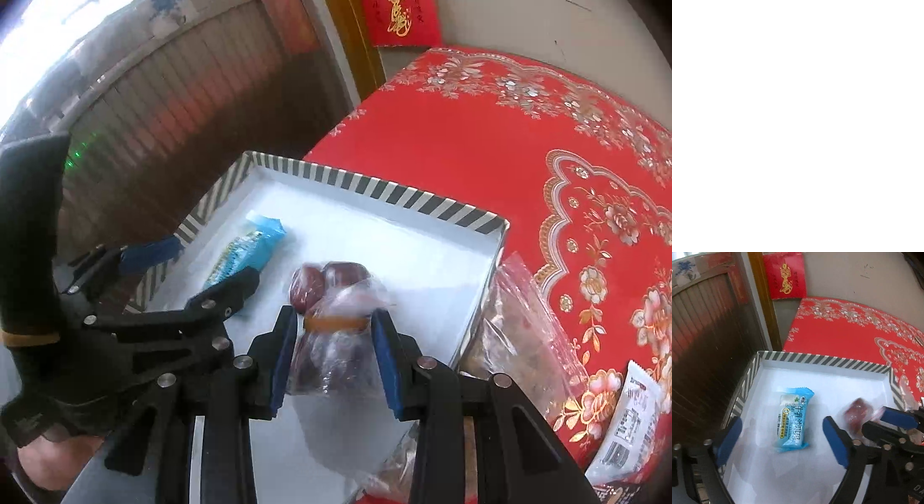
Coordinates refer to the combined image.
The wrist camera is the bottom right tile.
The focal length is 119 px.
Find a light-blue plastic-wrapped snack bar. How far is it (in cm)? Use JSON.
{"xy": [793, 418], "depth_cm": 12.9}
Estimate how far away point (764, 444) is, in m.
0.135
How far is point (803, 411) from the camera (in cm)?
13.1
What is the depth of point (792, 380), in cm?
18.0
